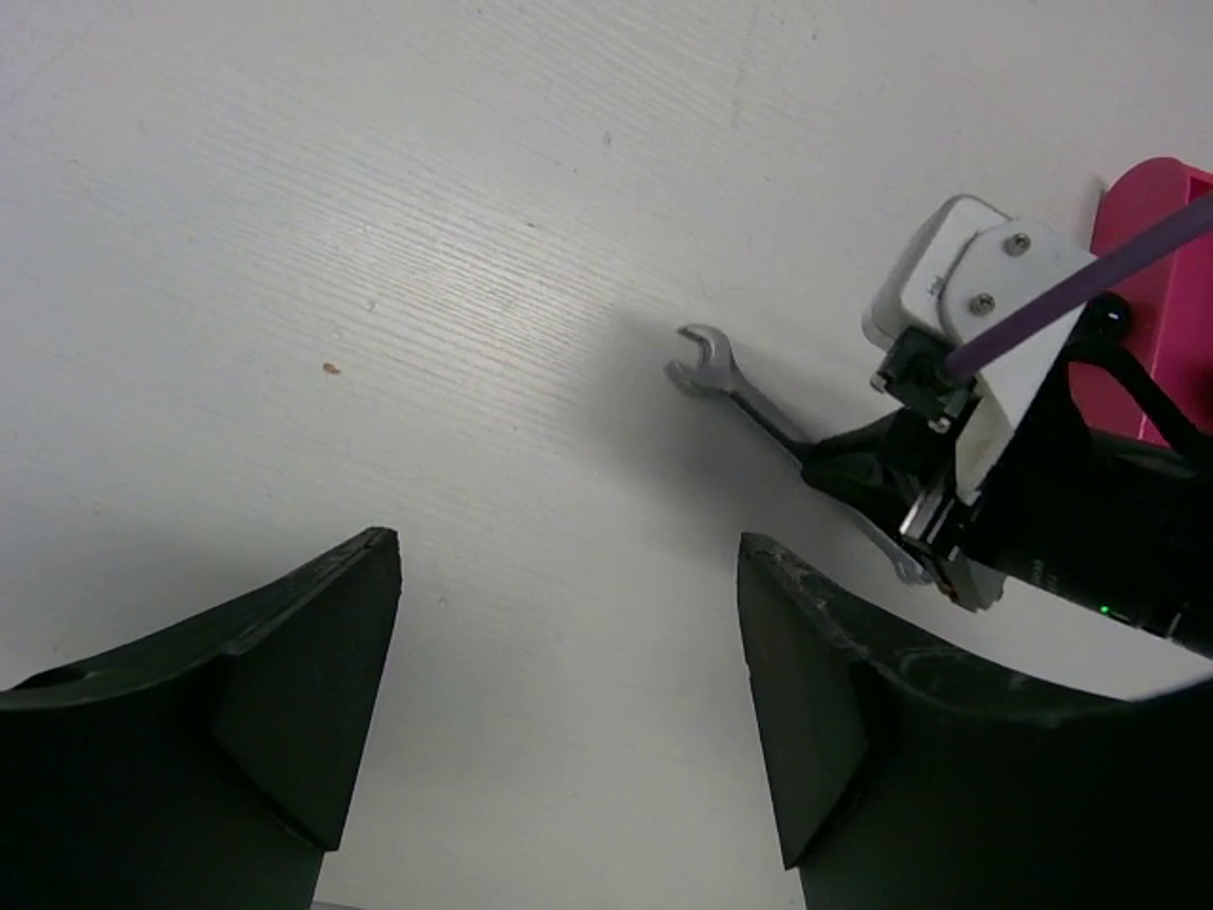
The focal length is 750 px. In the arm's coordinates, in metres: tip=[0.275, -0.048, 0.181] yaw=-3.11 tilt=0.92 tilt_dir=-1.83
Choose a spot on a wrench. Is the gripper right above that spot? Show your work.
Wrench: pixel (730, 387)
Where the gripper would land: (436, 495)
Gap right in the image ≈ 0.134 m
Gap up in the image ≈ 0.048 m
Image right, in the arm's axes = (cos(yaw), sin(yaw)) = (cos(-3.11), sin(-3.11)) = (-1.000, -0.032)
Image up, in the arm's axes = (-sin(yaw), cos(yaw)) = (0.032, -1.000)
Move = gap right * image right + gap up * image up = 0.134 * (-1.000, -0.032) + 0.048 * (0.032, -1.000) = (-0.132, -0.052) m
Goal = tip + move = (0.275, -0.048) + (-0.132, -0.052) = (0.143, -0.100) m
Length of the move = sqrt((-0.132)^2 + (-0.052)^2) = 0.142 m
Lined up (within 0.02 m)? 0.142 >= 0.02, so no
